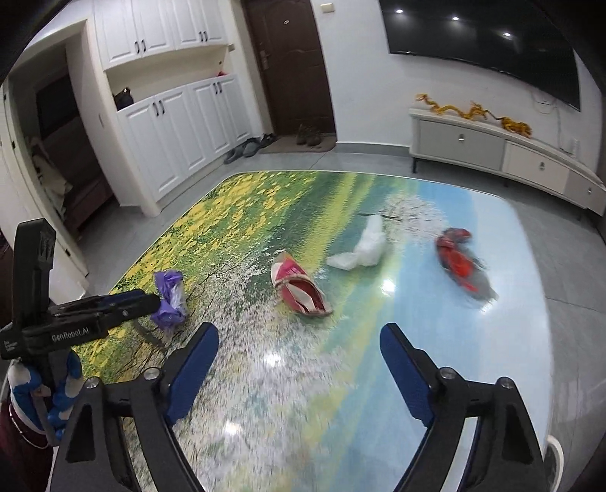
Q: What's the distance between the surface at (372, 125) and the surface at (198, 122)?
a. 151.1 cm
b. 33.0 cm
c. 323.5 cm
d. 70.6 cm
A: a.
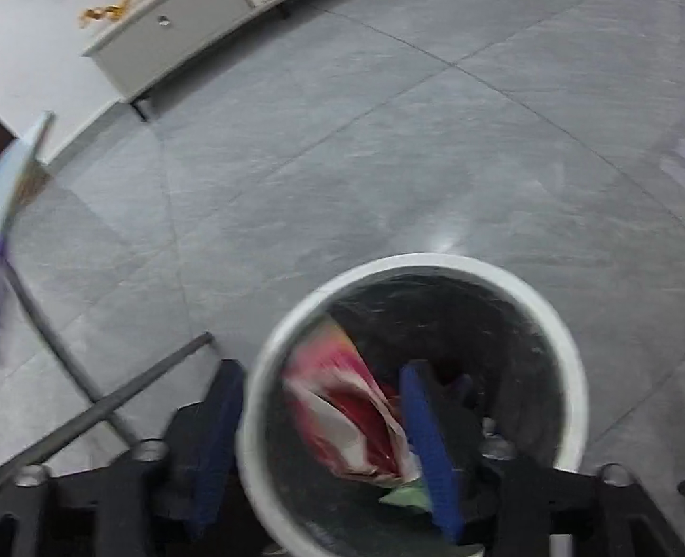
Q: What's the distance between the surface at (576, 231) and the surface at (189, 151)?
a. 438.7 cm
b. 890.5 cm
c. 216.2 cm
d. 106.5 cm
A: d.
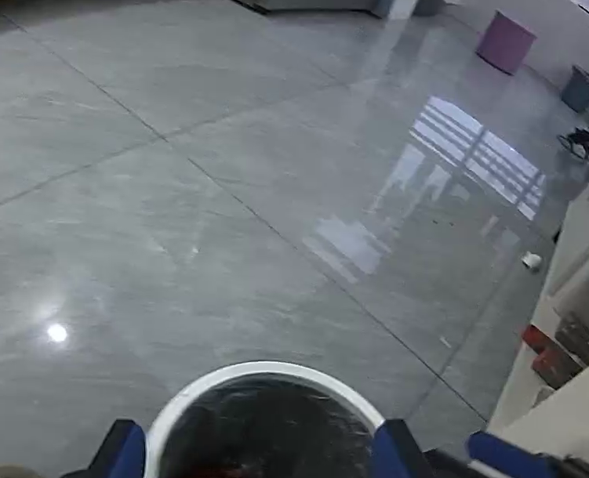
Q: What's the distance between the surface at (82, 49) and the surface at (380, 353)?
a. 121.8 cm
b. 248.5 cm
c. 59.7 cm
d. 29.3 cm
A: a.
